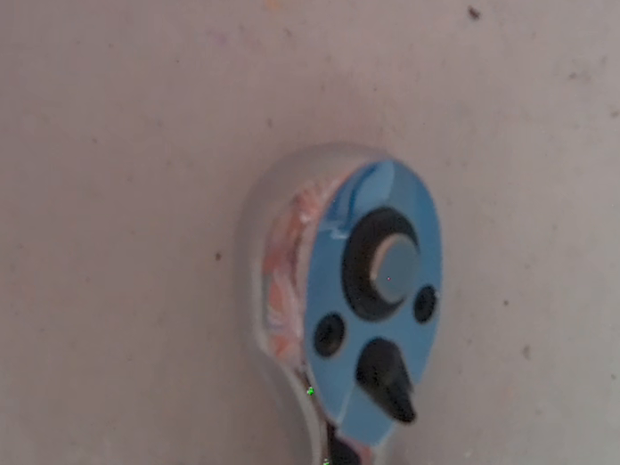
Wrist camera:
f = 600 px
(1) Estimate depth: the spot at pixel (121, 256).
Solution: 9.2 centimetres.
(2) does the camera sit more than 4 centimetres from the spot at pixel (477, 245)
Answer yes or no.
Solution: Yes.
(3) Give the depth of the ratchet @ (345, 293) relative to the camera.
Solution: 7.8 centimetres.
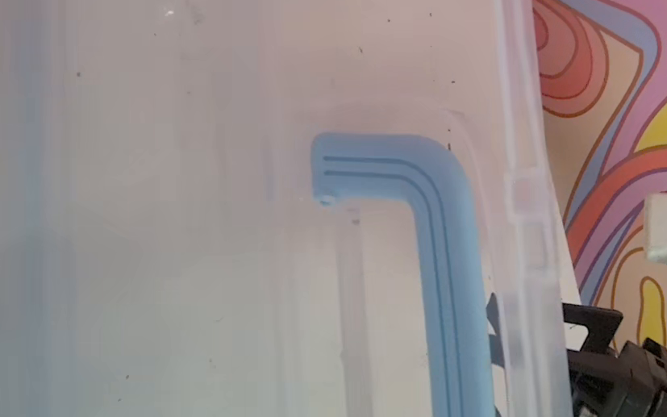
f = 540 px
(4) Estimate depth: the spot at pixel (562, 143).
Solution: 55.1 centimetres.
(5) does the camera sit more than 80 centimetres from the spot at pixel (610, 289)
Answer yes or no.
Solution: No.
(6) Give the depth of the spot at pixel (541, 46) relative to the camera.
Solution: 53.5 centimetres.
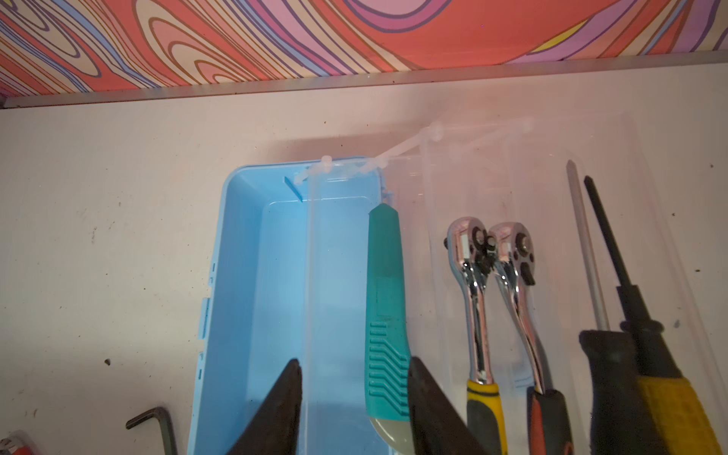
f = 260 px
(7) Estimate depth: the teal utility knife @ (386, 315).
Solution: 18.2 centimetres.
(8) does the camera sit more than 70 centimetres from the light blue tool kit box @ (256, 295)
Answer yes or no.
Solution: No.
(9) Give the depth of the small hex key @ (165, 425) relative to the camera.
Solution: 26.6 centimetres.
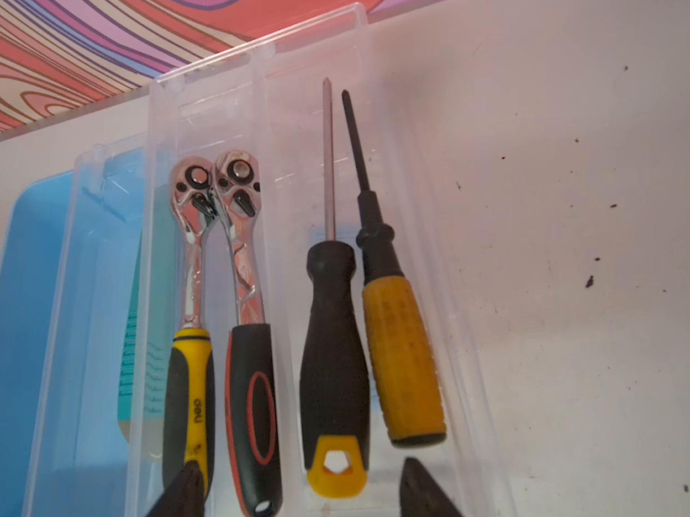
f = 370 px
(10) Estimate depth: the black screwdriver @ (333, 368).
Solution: 13.0 centimetres.
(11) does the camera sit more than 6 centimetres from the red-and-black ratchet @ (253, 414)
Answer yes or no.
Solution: Yes.
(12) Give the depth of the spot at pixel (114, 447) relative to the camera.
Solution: 26.5 centimetres.
